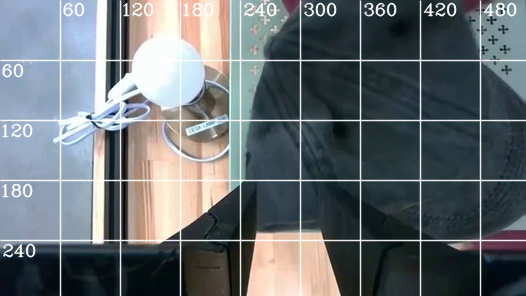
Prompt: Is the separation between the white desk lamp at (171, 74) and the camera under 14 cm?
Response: nope

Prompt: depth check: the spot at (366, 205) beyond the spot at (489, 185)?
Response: nope

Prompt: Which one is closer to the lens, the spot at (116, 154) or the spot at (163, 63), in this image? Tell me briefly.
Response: The spot at (163, 63), by the look of it.

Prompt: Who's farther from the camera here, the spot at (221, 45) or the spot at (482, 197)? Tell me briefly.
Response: The spot at (221, 45) sits farther back.

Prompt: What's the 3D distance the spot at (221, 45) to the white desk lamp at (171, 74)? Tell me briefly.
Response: My estimate is 16.4 cm.

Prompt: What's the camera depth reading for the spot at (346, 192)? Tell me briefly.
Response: It's about 9.2 cm away.

